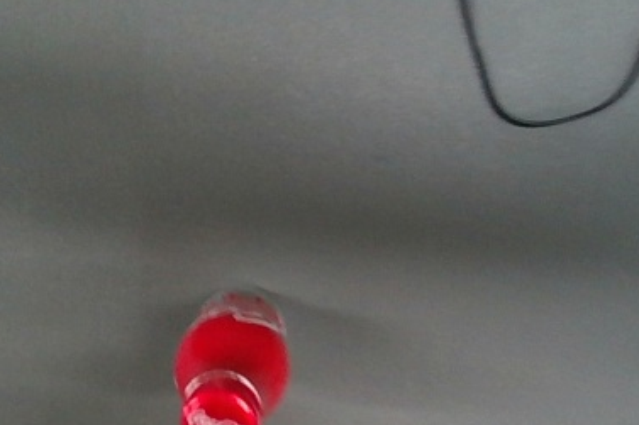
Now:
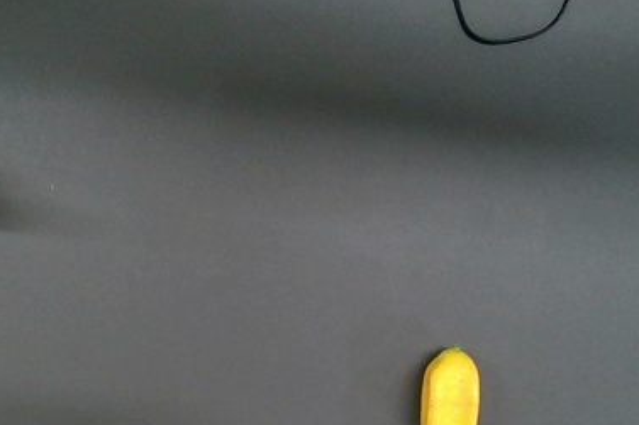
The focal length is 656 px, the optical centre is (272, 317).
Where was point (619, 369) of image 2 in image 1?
out of view
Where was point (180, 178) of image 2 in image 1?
[95, 334]
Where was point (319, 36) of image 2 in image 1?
[284, 124]
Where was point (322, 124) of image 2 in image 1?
[294, 250]
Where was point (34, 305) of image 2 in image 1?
out of view
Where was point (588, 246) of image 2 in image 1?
out of view
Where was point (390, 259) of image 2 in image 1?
out of view
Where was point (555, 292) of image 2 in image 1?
out of view
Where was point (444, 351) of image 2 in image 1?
out of view
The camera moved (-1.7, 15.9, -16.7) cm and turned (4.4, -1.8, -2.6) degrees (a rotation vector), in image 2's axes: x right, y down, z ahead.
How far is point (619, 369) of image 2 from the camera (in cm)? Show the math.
Match in image 1: out of view, so can't triangulate
Depth ≈ 57.9 cm
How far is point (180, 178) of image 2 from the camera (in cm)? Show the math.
Match in image 1: (95, 334)
Lens distortion: small
With the camera's turn undone = (95, 334) rotated by (-4.4, 1.8, 2.6) degrees = (114, 377)
Parallax in y = 377 - 178 = 199 px
Pixels from centre = 377 - 317 = 60 px
Depth = (focal length * move down - pixels from centre * move ahead) / parallax = (656 * 15.9 - 60 * (-16.7)) / 199 = (10430.4 - (-1002)) / 199 = 11432.4 / 199 = 57.4 cm
